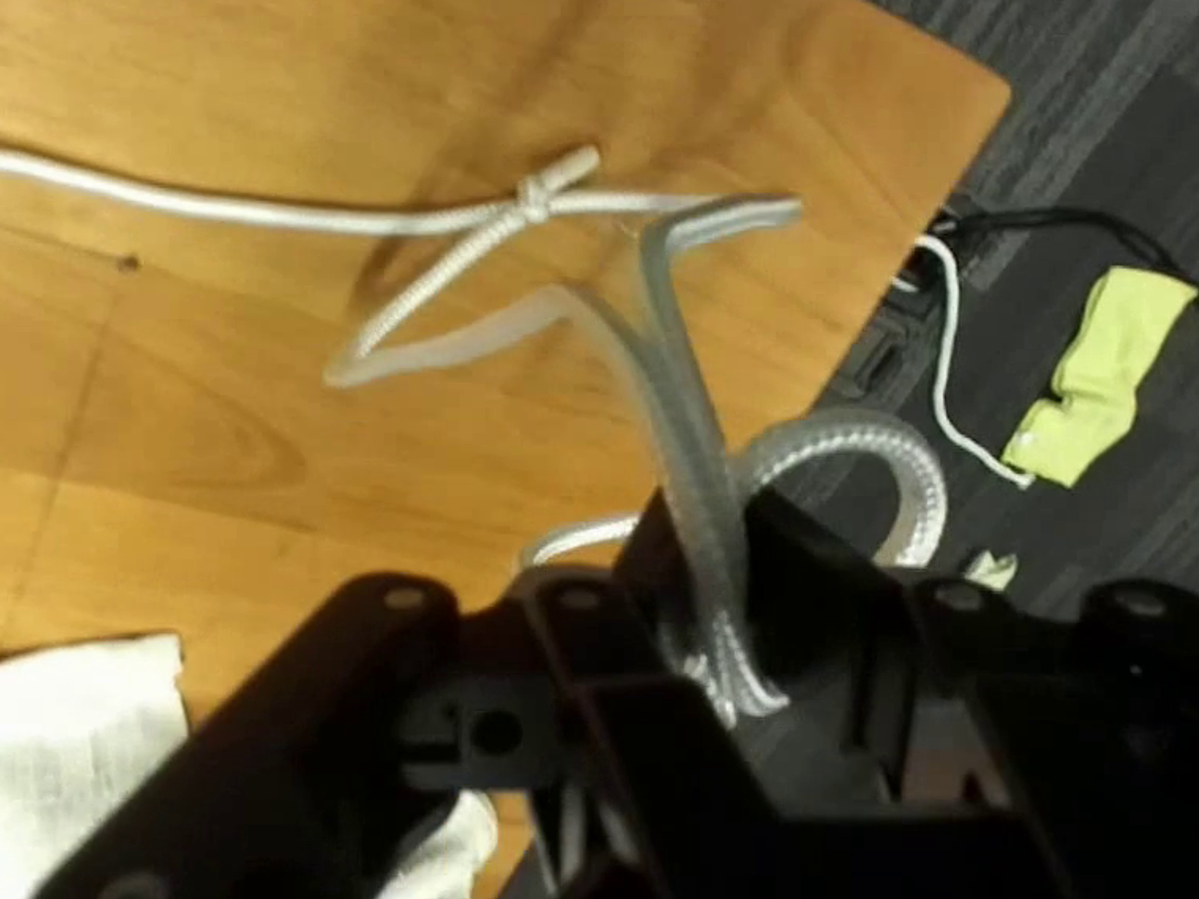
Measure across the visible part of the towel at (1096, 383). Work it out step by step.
Real size ≈ 34.3 cm
Edge pixels: (1046, 479), (1157, 271)
Size in pixels = √((1157 - 1046)² + (479 - 271)²) = 236 px
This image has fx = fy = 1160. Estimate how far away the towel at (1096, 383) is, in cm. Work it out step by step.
Depth = focal length × real size / size in pixels = 1160 × 34.3 / 236 = 168.6 cm
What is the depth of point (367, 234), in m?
0.332
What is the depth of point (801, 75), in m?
0.337
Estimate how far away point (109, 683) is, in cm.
39.1
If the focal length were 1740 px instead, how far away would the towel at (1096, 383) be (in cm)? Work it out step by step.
Depth = focal length × real size / size in pixels = 1740 × 34.3 / 236 = 252.9 cm
